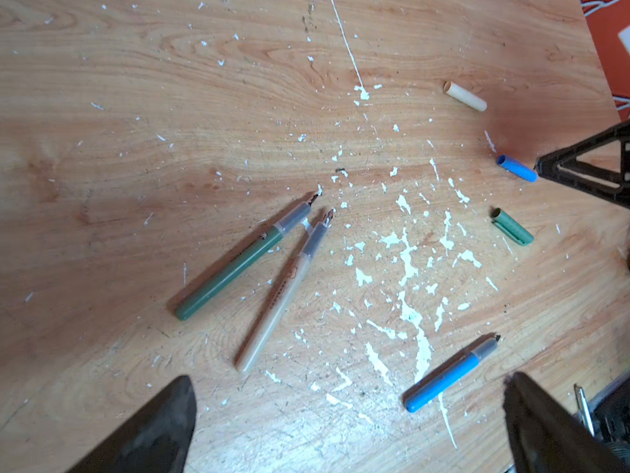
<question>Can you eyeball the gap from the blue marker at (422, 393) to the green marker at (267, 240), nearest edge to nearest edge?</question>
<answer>6 inches</answer>
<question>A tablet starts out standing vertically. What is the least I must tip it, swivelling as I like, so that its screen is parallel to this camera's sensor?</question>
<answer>67°</answer>
